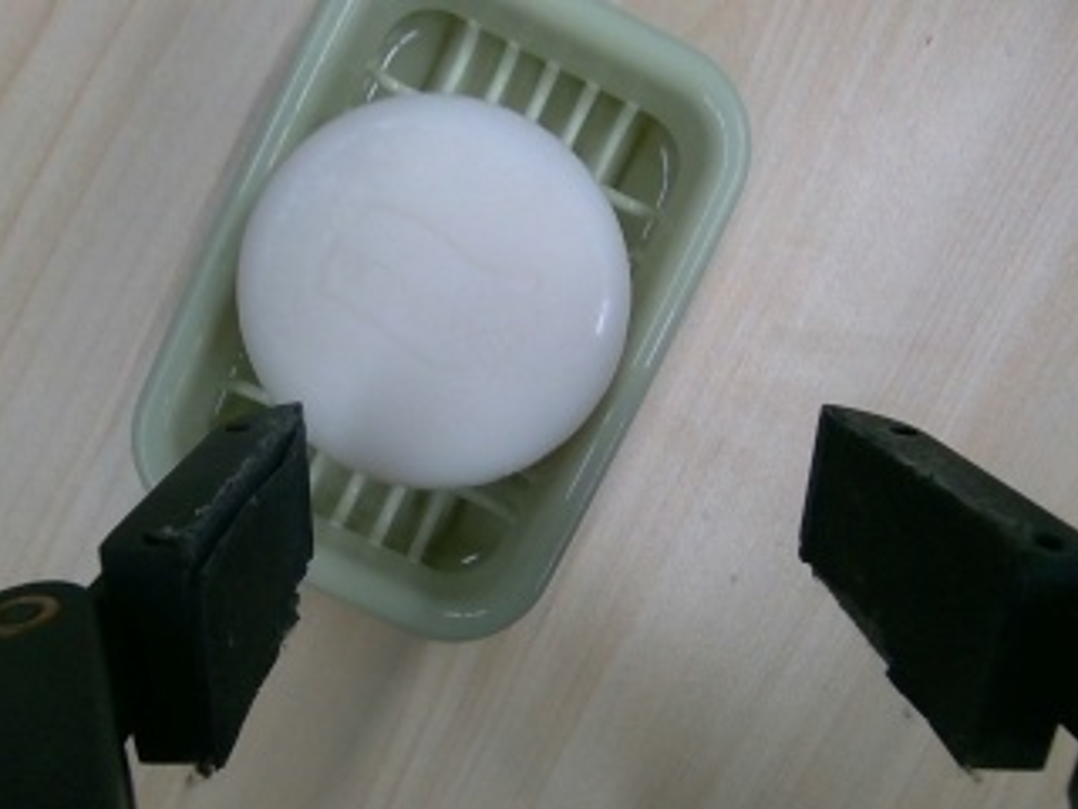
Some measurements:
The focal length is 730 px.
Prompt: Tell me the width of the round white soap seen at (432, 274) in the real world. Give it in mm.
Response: Approximately 63mm

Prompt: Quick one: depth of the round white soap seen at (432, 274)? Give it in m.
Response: Approximately 0.115m

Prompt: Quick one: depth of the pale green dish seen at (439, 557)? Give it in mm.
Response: Approximately 157mm

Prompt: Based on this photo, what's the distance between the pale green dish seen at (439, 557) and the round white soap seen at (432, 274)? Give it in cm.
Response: Approximately 6.8cm

